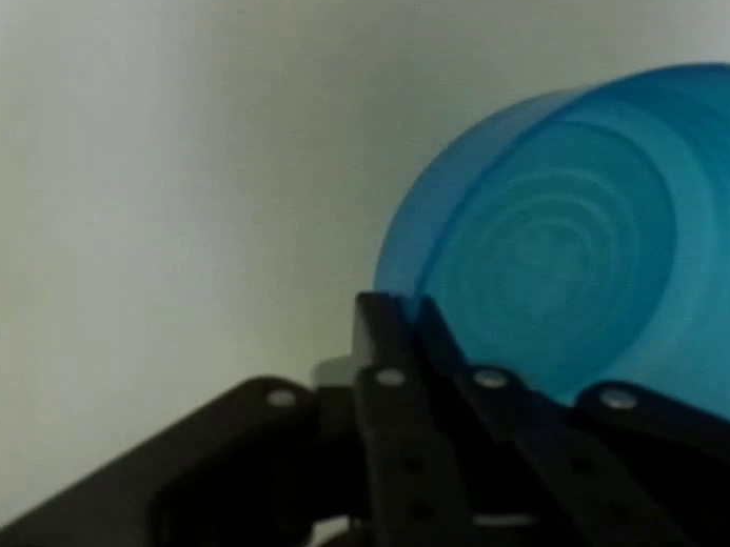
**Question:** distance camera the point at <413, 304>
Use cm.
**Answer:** 16.1 centimetres

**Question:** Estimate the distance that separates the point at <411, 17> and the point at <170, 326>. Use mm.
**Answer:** 126 millimetres

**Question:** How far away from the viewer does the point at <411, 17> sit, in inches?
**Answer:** 9.3 inches

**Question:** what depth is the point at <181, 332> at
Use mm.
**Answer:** 260 millimetres

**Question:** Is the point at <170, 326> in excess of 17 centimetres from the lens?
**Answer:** yes

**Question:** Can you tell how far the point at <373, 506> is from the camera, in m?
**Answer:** 0.091 metres

